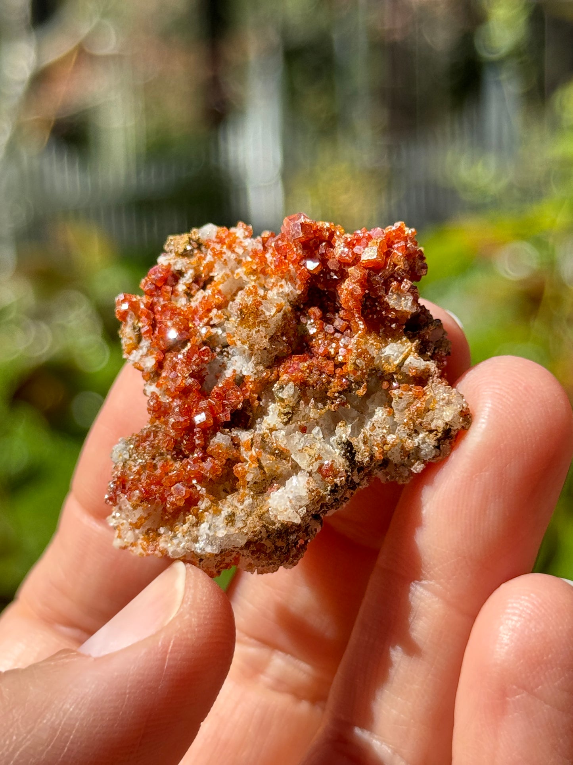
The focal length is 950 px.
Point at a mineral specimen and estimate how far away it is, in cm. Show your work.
Pixel: (274, 388)
Edge pixels: (134, 550), (412, 229)
Size in the image = sqrt((412 - 134)^2 + (550 - 229)^2) = 425 px
True size: about 4.5 cm
Depth = focal length * true size / size in the image = 950 * 4.5 / 425 = 10.1 cm
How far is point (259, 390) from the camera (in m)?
0.102
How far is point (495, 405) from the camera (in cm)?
10.0
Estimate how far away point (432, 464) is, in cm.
10.1
